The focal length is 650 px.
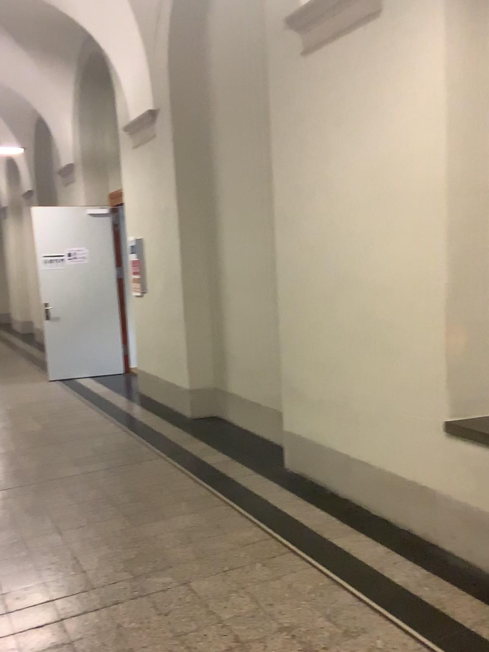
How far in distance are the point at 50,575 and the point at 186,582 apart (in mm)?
711

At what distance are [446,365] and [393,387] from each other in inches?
17.6

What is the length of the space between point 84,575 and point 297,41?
3.37 m

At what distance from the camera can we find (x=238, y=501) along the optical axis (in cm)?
417

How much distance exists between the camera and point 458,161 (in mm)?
3184

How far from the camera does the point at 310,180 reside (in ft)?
13.8

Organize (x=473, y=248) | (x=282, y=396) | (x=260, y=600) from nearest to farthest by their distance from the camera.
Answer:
(x=260, y=600), (x=473, y=248), (x=282, y=396)

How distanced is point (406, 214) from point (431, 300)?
49 centimetres

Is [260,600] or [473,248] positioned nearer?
[260,600]

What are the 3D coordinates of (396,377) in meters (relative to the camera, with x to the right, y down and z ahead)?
(0.85, 0.29, 3.63)

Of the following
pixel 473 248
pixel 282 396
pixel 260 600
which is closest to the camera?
pixel 260 600

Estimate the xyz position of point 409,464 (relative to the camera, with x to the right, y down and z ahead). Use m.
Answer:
(0.91, 0.76, 3.59)

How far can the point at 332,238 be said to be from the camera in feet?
13.3

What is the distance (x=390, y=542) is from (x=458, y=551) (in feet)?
1.18

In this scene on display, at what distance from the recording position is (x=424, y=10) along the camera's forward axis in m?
3.20

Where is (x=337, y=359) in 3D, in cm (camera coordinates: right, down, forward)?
(59, 21, 412)

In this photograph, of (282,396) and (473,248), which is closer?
(473,248)

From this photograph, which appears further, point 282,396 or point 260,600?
point 282,396

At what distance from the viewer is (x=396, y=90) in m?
3.41

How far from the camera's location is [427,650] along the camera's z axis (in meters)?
2.53

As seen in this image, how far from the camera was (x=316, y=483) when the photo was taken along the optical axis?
4.42 m

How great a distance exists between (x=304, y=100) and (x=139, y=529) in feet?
9.26

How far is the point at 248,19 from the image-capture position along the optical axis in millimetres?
4692
